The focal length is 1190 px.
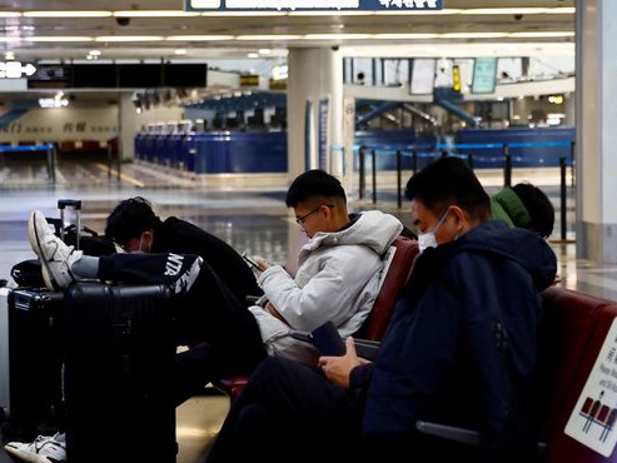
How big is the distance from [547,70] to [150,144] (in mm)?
15326

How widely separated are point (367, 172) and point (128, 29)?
12.7m

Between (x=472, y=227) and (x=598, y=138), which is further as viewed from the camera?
(x=598, y=138)

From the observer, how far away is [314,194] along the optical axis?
4332 millimetres

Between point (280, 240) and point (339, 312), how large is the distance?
9822mm

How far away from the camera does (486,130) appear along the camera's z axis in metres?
36.0

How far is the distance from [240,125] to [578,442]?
48583 mm

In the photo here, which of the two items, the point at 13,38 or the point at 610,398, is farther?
the point at 13,38

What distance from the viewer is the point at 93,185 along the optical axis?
29.2 meters

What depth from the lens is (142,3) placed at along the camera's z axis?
17.2 metres

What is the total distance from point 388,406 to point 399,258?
1360mm

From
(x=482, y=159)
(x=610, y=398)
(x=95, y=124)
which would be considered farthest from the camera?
(x=95, y=124)

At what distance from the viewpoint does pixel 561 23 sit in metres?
21.4

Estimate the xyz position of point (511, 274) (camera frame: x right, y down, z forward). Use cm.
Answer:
(51, 11, 305)

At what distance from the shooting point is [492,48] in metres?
29.1

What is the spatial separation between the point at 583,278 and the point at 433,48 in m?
17.4

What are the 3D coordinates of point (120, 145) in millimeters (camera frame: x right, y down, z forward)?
(-8834, -4035, 55534)

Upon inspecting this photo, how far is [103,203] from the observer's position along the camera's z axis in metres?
21.4

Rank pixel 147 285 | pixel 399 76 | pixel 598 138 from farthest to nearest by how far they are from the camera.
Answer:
pixel 399 76, pixel 598 138, pixel 147 285

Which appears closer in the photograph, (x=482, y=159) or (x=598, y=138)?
(x=598, y=138)

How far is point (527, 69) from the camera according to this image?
45223 mm

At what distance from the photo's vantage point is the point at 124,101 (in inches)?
2264

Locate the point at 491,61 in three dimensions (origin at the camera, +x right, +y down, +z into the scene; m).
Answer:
(6.38, -5.94, 41.95)
